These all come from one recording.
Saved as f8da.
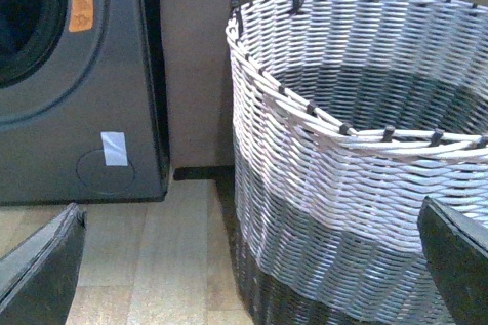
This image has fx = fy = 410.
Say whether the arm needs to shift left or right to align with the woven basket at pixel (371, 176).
right

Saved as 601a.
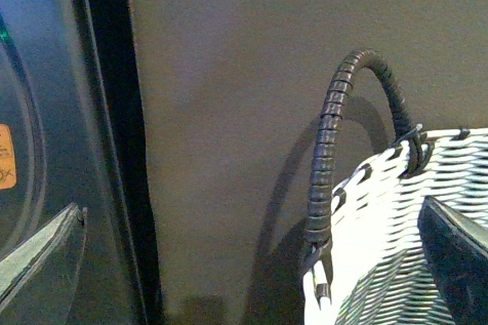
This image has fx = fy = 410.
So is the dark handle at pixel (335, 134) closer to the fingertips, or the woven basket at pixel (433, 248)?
the woven basket

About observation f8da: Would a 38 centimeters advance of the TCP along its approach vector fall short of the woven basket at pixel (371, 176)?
no

